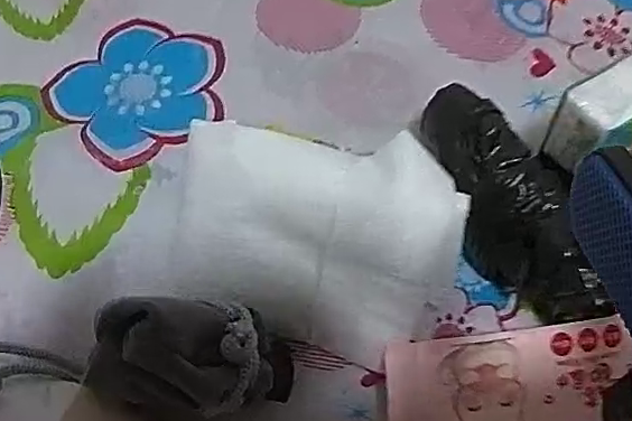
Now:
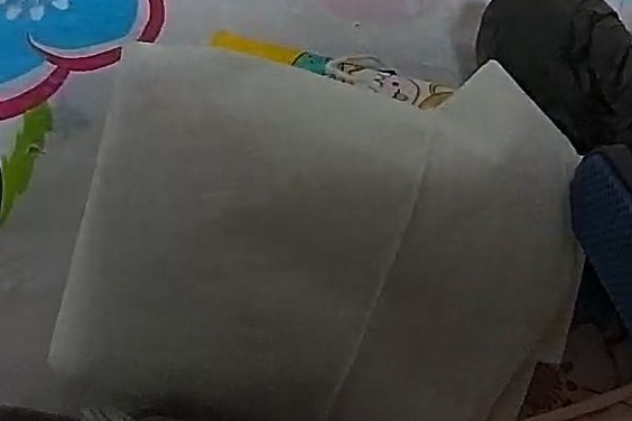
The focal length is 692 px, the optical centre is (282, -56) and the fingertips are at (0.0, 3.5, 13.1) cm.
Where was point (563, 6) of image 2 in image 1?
[465, 107]
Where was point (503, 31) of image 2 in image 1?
[431, 123]
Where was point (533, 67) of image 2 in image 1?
[445, 142]
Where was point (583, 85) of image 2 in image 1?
[468, 151]
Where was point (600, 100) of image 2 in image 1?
[476, 161]
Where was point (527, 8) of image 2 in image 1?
[446, 109]
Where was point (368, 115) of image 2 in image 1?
[337, 153]
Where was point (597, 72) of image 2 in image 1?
[480, 144]
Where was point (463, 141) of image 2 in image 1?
[387, 179]
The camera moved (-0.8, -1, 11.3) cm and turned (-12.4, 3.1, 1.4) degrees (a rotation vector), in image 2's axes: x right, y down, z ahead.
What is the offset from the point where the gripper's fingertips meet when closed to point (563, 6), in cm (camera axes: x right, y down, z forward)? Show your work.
Match in image 1: (465, 107)
Lens distortion: noticeable, but triangulation still works here
Without the rotation = (465, 107) rotated by (12.4, -3.1, -1.4) degrees = (423, -51)
Disparity in x = 423 - 563 = -140 px
Pixels from centre = 423 - 282 = 141 px
Depth = (focal length * move right - pixels from centre * move ahead) / disparity = (692 * (-0.8) - 141 * 11.3) / (-140) = (-553.6 - 1593.3) / (-140) = -2146.9 / (-140) = 15.3 cm
Right of the camera ~ 6.6 cm
Down from the camera ~ 1.5 cm
From the fingertips = (right, down, depth) - fingertips = (6.6, 1.5, 15.3) - (0.0, 3.5, 13.1) = (6.6, -2.0, 2.2) cm
Is that point where the fingertips would close? no
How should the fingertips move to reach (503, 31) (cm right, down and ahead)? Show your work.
Match in image 1: (431, 123)
Lens distortion: small
Without the rotation = (431, 123) rotated by (12.4, -3.1, -1.4) degrees = (391, -35)
Disparity in x = 391 - 503 = -112 px
Pixels from centre = 391 - 282 = 109 px
Depth = (focal length * move right - pixels from centre * move ahead) / disparity = (692 * (-0.8) - 109 * 11.3) / (-112) = (-553.6 - 1231.7) / (-112) = -1785.3 / (-112) = 15.9 cm
Right of the camera ~ 5.3 cm
Down from the camera ~ 2.1 cm
From the fingertips = (right, down, depth) - fingertips = (5.3, 2.1, 15.9) - (0.0, 3.5, 13.1) = (5.3, -1.4, 2.8) cm
Is that point where the fingertips would close? no
